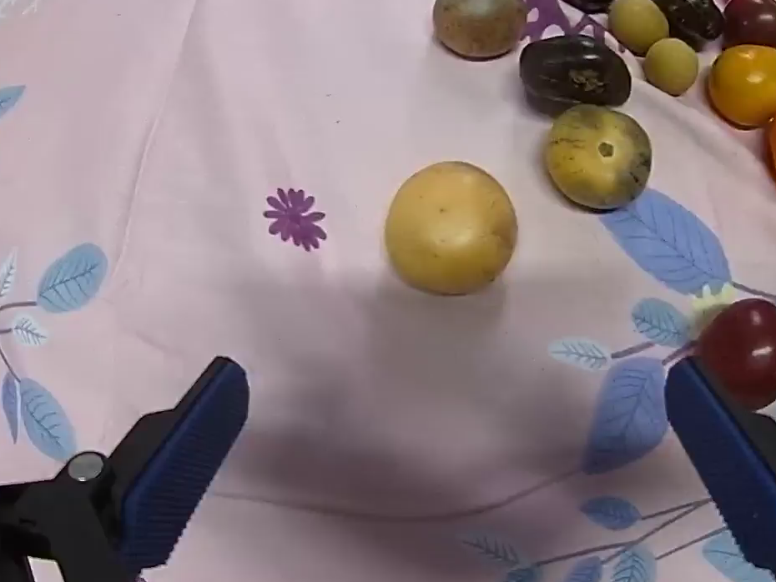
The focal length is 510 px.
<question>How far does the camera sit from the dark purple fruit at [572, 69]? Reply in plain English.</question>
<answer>Seen from the camera, the dark purple fruit at [572, 69] lies at a depth of 18.1 cm.</answer>
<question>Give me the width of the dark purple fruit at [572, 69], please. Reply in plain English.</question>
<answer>For the dark purple fruit at [572, 69], the width is 2.7 cm.</answer>
